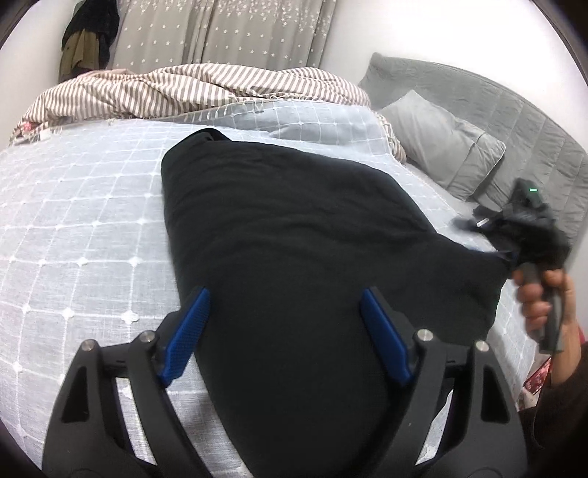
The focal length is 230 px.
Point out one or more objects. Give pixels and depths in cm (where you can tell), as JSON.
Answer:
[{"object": "large black garment", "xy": [294, 235], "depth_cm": 16.2}, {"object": "grey padded headboard", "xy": [515, 110]}, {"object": "striped blanket", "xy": [191, 88], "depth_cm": 55.6}]

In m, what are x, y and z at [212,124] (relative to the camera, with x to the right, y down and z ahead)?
(-0.226, -0.341, 0.616)

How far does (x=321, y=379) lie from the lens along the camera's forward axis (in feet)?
0.282

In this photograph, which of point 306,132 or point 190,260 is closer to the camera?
point 190,260

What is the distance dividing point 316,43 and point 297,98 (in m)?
1.790

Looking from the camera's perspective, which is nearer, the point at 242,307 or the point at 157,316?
the point at 242,307

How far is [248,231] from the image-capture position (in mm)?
156

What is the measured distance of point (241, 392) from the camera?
8.2 centimetres

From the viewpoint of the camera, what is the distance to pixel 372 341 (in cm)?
9.8

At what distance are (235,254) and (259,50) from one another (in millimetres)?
2239

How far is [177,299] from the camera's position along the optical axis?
0.602ft

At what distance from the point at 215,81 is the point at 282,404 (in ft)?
2.594

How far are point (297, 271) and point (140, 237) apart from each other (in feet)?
0.650

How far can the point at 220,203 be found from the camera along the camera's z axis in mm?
181

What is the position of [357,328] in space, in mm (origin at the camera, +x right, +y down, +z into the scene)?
(38, 49, 107)

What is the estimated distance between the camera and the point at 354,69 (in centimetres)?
146.9

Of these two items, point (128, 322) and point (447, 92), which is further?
point (447, 92)

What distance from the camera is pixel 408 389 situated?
49mm
